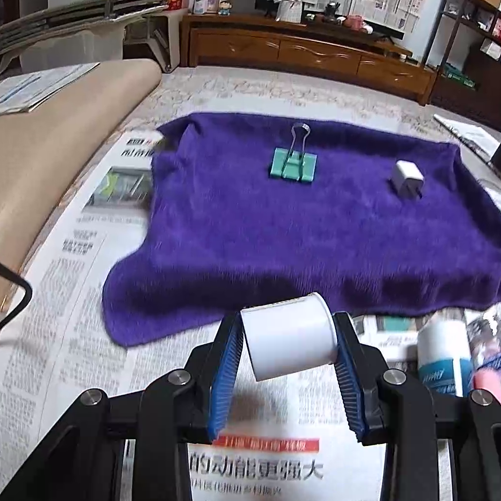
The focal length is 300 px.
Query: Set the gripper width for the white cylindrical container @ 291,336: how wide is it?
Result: roughly 3.4 cm
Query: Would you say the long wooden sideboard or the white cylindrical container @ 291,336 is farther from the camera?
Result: the long wooden sideboard
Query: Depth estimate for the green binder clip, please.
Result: roughly 27.9 cm
